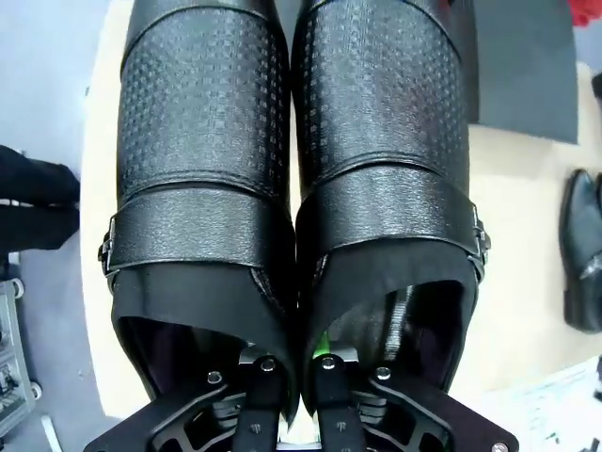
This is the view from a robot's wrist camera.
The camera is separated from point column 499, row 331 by 0.437 m.
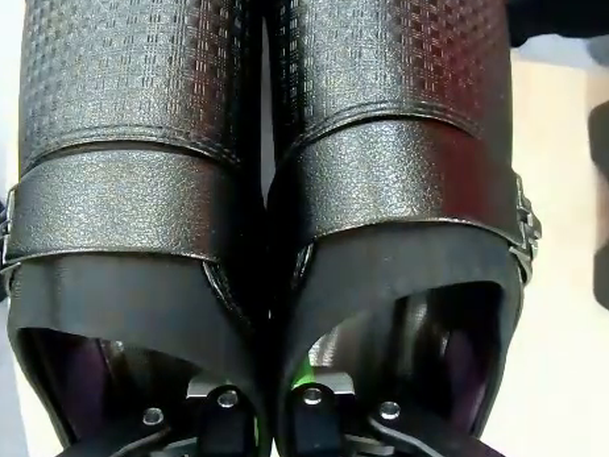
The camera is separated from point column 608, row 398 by 0.366 m.
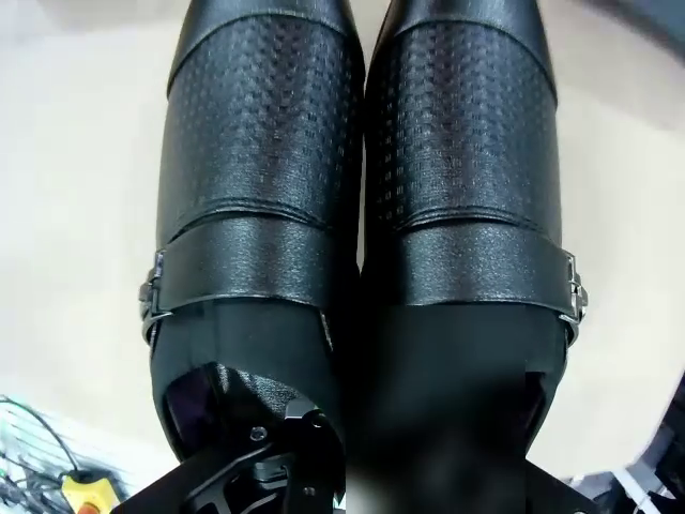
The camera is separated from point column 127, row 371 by 0.267 m.
